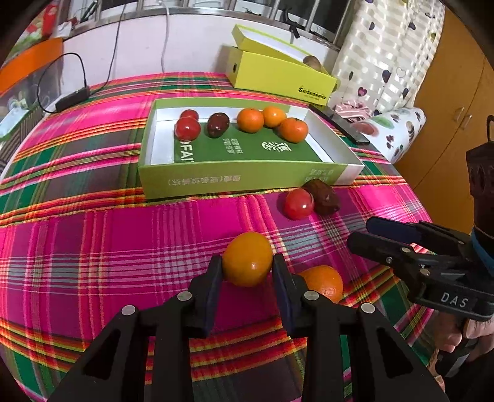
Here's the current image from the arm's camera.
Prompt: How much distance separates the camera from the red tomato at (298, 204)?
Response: 159mm.

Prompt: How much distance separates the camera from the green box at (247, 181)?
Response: 166mm.

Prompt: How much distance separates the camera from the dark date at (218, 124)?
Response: 210mm.

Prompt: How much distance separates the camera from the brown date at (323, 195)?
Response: 173mm.

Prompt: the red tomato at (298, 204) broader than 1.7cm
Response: Yes.

